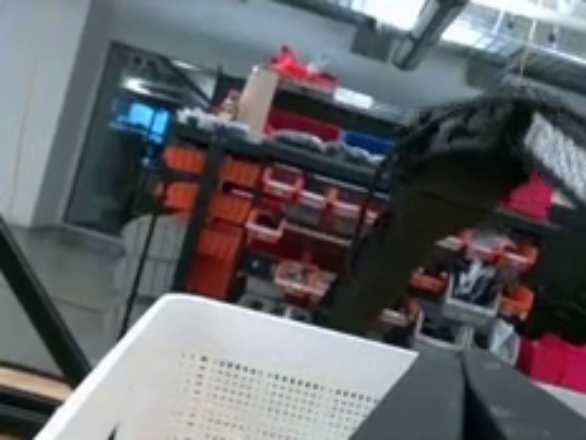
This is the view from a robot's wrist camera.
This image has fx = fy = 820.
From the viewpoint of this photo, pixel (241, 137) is 245.1 cm away.
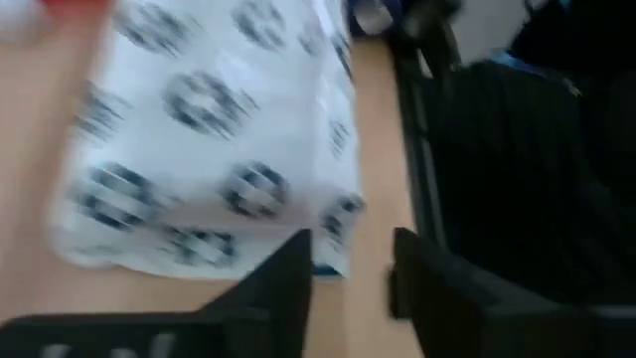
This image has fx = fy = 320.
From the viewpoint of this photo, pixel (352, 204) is 14.4 cm away.
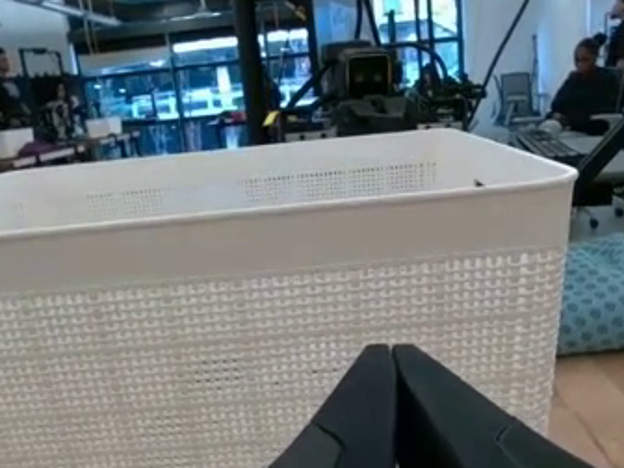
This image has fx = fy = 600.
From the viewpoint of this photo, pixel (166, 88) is 520.6 cm away.
